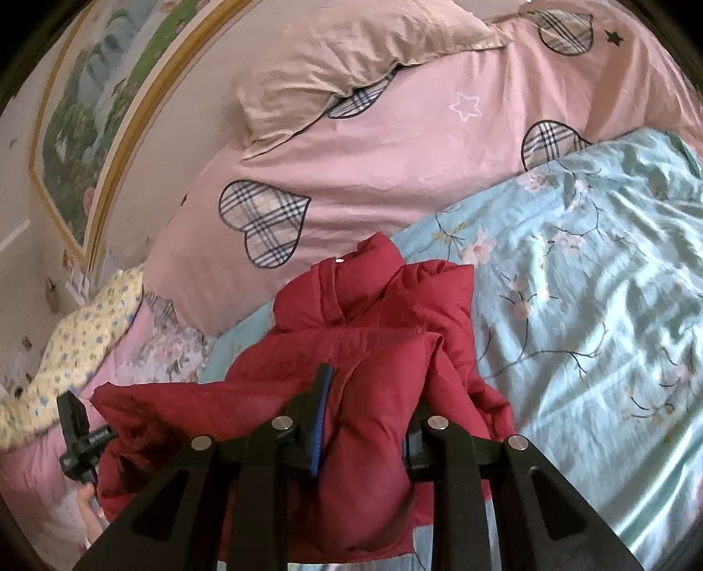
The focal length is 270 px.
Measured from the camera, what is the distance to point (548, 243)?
0.30 metres

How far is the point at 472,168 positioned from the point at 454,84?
16.7cm

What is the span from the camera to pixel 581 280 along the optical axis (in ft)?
0.76

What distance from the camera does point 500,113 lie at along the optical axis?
1.126ft

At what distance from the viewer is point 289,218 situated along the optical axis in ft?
1.62

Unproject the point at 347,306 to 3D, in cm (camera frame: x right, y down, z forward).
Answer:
(-1.3, 0.8, 41.1)

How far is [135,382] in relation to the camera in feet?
1.89

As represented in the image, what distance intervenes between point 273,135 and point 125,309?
0.72m

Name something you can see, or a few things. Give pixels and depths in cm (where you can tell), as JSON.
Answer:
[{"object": "beige pillow", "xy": [352, 57]}, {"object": "jacket", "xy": [374, 316], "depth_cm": 33.6}]

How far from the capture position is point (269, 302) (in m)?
0.64

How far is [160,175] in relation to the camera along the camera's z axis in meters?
0.68

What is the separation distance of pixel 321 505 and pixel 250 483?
0.02 m

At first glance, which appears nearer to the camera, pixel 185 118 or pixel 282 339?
pixel 282 339

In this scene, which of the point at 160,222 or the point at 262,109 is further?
the point at 160,222

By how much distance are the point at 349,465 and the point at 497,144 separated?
1.668 feet

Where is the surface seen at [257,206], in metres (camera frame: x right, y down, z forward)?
(-0.195, -0.186, 0.486)

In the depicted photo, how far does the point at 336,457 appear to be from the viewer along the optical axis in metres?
0.07

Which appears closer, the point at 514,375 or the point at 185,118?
the point at 514,375
